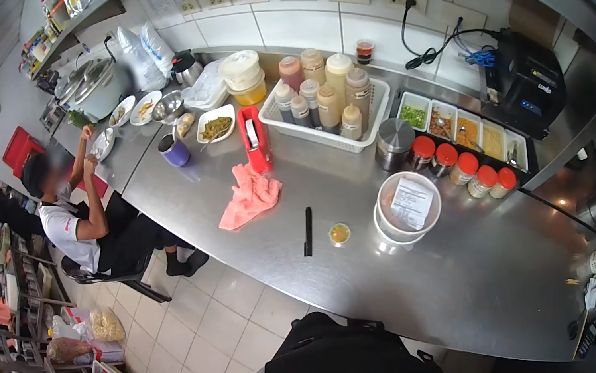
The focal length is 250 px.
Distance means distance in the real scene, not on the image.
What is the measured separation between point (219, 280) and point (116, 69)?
1.518 meters

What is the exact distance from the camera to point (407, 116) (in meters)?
0.701

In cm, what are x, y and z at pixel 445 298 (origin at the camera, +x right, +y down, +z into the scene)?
(39.5, 29.8, 52.3)

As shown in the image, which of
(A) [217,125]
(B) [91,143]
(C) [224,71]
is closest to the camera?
(C) [224,71]

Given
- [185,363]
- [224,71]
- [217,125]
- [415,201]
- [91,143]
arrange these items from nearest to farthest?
[415,201] → [224,71] → [217,125] → [91,143] → [185,363]

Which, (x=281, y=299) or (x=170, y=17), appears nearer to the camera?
(x=170, y=17)

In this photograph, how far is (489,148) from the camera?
0.549 m

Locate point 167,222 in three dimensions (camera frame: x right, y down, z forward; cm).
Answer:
(-44.1, 11.6, 73.7)

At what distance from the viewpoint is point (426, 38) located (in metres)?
0.524

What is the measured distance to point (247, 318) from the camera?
1.344m

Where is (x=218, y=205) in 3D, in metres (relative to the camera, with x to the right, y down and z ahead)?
(-0.243, 0.055, 0.721)

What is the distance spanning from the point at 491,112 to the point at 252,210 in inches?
26.17

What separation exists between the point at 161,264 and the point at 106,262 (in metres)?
0.615

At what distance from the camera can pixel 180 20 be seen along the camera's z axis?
2.582 feet

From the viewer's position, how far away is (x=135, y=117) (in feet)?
3.249

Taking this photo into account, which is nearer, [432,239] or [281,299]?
[432,239]

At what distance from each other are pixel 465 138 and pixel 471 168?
11.7 cm

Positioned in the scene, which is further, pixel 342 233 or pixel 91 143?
pixel 91 143

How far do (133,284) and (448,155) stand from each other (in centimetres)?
168.4

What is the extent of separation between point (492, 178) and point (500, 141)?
0.510 feet

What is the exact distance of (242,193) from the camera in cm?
68.8

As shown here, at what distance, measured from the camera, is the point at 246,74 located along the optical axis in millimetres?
743

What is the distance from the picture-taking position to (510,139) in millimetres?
550
